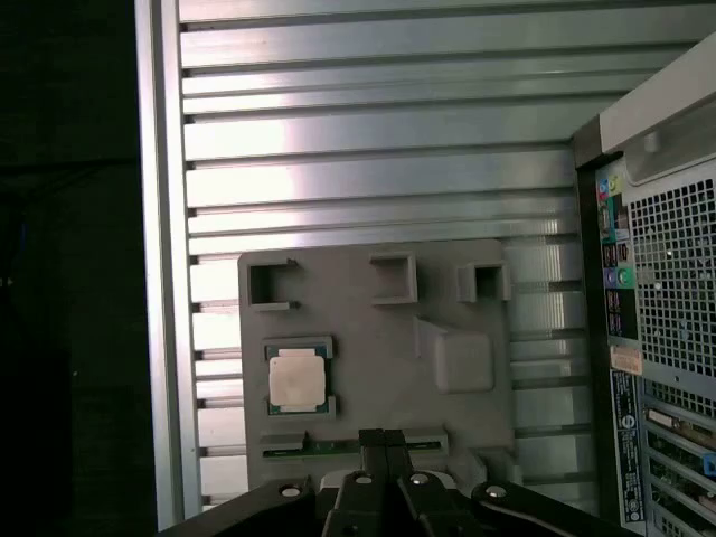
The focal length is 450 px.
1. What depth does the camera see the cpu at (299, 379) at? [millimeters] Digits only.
345
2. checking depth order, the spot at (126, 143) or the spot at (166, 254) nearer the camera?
spot at (166, 254)
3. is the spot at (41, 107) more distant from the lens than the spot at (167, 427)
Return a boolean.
True
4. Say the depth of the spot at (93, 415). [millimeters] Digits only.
1196
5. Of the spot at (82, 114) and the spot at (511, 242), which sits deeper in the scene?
spot at (82, 114)
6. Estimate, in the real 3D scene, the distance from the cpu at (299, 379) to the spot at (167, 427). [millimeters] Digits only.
123
